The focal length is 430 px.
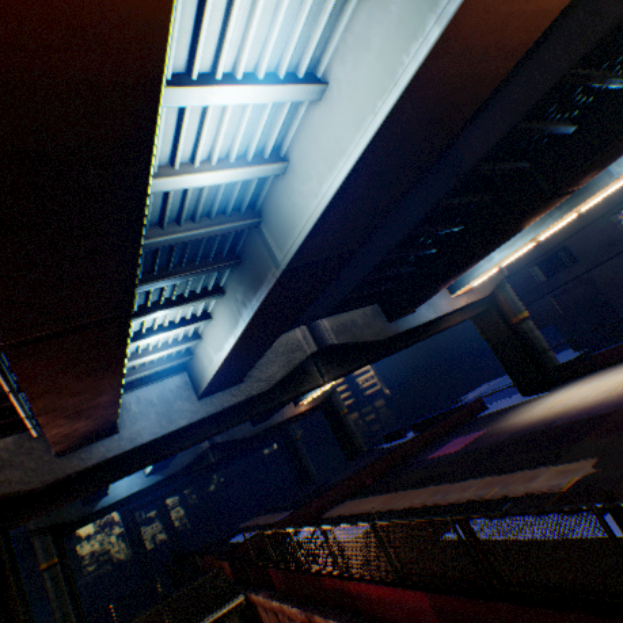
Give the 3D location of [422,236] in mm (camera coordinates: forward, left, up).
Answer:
(18643, -4658, 3170)

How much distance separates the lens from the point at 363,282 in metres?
21.4

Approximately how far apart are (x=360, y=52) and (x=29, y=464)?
16.2m

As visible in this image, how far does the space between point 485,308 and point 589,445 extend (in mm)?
16356

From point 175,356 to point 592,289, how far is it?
33756mm

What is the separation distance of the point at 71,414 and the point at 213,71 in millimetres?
9914

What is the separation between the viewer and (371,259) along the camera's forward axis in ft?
61.2

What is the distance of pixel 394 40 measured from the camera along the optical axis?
5.73m

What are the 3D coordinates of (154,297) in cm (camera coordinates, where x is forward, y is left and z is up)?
(1146, 426, 37)

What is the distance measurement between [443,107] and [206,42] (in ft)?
11.8

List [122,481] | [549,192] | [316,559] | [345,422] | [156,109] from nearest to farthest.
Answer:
[156,109], [549,192], [316,559], [122,481], [345,422]

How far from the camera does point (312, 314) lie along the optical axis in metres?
23.5

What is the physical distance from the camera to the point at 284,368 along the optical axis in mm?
20264

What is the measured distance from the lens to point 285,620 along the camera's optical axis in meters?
14.9

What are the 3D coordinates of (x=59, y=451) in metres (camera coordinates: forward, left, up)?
(14.76, 8.84, -4.87)

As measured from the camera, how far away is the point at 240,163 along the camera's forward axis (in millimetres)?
7917

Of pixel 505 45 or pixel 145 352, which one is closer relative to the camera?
pixel 505 45

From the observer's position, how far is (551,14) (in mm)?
5966

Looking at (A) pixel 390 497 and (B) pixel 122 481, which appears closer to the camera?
(A) pixel 390 497

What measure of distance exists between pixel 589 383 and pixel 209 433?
65.1 ft

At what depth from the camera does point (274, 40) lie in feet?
19.4

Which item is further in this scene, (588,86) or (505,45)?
(588,86)

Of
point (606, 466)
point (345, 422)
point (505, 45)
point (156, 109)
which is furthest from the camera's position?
point (345, 422)
